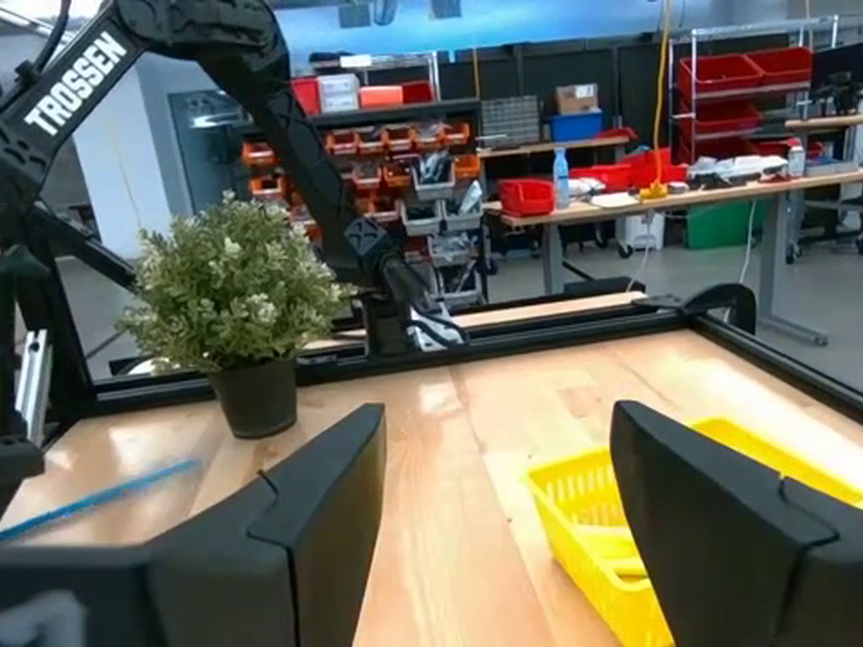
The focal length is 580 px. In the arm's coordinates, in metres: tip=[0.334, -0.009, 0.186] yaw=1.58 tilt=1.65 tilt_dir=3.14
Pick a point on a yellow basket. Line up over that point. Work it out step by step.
Yellow basket: pixel (572, 484)
Spot straight below the gripper: below the image
Gap right in the image ≈ 0.052 m
Gap up in the image ≈ 0.220 m
Image right, in the arm's axes = (cos(yaw), sin(yaw)) = (cos(1.58), sin(1.58)) = (-0.009, 1.000)
Image up, in the arm's axes = (-sin(yaw), cos(yaw)) = (-1.000, -0.009)
Move = gap right × image right + gap up × image up = 0.052 × (-0.009, 1.000) + 0.220 × (-1.000, -0.009) = (-0.220, 0.050) m
Target = tip + move = (0.334, -0.009) + (-0.220, 0.050) = (0.114, 0.041) m
Length of the move = √((-0.220)² + 0.050²) = 0.226 m
Lined up before moving (within 0.02 m)? 0.226 ≥ 0.02, so no
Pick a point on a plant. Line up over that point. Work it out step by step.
Plant: pixel (236, 288)
Spot straight below the gripper: below the image
Gap right in the image ≈ -0.191 m
Gap up in the image ≈ 0.379 m
Image right, in the arm's axes = (cos(yaw), sin(yaw)) = (cos(1.58), sin(1.58)) = (-0.009, 1.000)
Image up, in the arm's axes = (-sin(yaw), cos(yaw)) = (-1.000, -0.009)
Move = gap right × image right + gap up × image up = -0.191 × (-0.009, 1.000) + 0.379 × (-1.000, -0.009) = (-0.377, -0.194) m
Target = tip + move = (0.334, -0.009) + (-0.377, -0.194) = (-0.043, -0.203) m
Length of the move = √((-0.377)² + (-0.194)²) = 0.424 m
Lined up before moving (within 0.02 m)? 0.424 ≥ 0.02, so no
